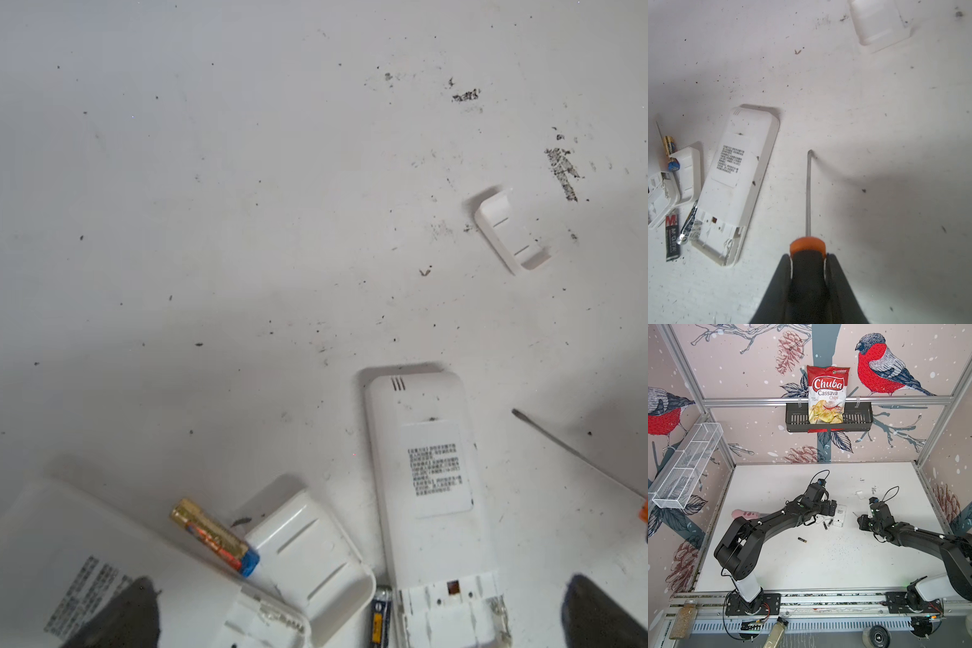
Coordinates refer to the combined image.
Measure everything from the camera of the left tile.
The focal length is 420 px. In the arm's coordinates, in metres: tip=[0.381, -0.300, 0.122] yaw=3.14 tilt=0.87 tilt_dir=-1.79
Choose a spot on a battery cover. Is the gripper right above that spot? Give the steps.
Battery cover: pixel (306, 560)
Where the gripper would land: (295, 565)
Gap right in the picture ≈ 0.005 m
Gap up in the picture ≈ 0.002 m
Picture right, in the arm's axes = (cos(yaw), sin(yaw)) = (cos(3.14), sin(3.14)) = (-1.000, 0.002)
Picture up, in the arm's axes = (-sin(yaw), cos(yaw)) = (-0.002, -1.000)
Move = gap right × picture right + gap up × picture up = 0.005 × (-1.000, 0.002) + 0.002 × (-0.002, -1.000) = (-0.005, -0.002) m
Goal = tip + move = (0.381, -0.300) + (-0.005, -0.002) = (0.376, -0.302) m
Length of the move = √((-0.005)² + (-0.002)²) = 0.005 m
Lined up (within 0.02 m)? 0.005 < 0.02, so yes
